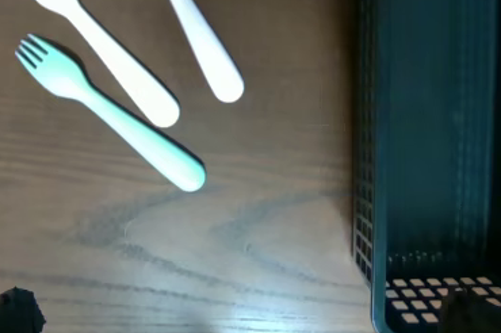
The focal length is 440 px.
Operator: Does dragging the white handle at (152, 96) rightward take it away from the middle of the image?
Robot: No.
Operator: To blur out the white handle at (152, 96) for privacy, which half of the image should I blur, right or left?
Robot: Left.
